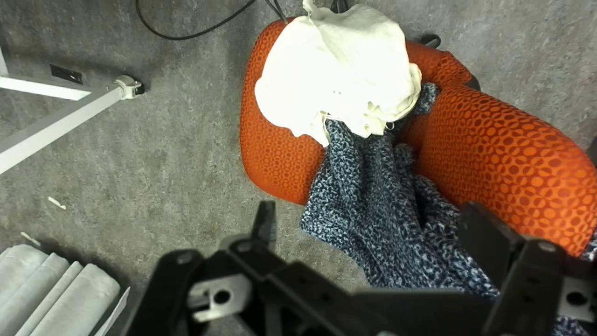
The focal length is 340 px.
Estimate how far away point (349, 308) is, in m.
0.08
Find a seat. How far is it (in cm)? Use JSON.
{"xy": [498, 160], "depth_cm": 46.6}
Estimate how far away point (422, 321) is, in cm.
8.5
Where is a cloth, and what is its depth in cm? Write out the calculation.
Location: (341, 76)
Edges: (276, 40), (407, 112)
Apparent size = √((407 - 276)² + (112 - 40)²) = 149 px
Actual size ≈ 34.2 cm
Depth = focal length × actual size / apparent size = 340 × 34.2 / 149 = 78.0 cm
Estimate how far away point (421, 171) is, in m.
0.72
